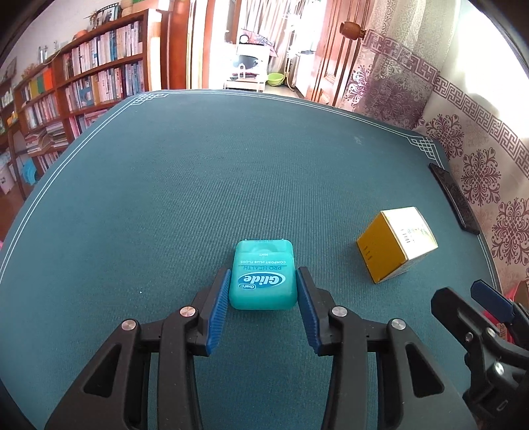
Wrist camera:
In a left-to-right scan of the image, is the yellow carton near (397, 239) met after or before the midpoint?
after
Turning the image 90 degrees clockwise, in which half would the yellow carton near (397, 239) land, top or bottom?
bottom
